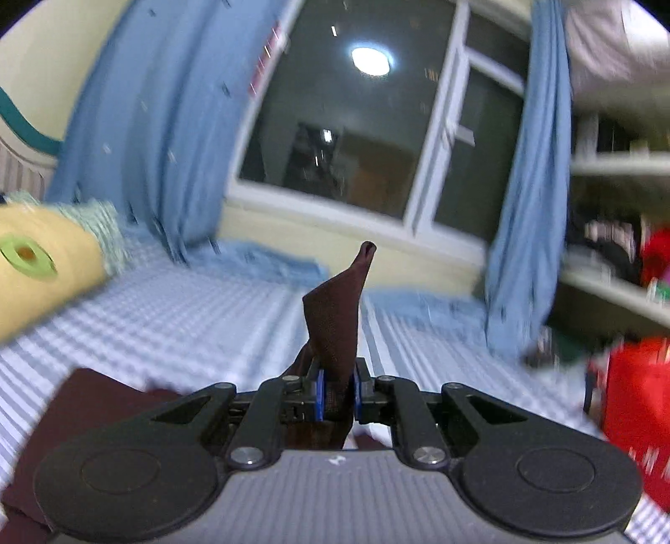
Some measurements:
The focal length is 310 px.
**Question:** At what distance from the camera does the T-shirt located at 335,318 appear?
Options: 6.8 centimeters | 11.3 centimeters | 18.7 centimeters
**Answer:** 11.3 centimeters

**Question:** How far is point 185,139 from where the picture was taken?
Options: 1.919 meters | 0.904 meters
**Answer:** 0.904 meters

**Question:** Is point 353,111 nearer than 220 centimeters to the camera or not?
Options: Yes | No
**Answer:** Yes

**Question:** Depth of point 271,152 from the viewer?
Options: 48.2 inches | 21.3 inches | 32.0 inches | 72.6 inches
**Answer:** 48.2 inches

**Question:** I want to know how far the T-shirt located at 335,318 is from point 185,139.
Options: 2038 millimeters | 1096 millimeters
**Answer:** 1096 millimeters

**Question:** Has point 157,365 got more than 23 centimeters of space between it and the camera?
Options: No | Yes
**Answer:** Yes

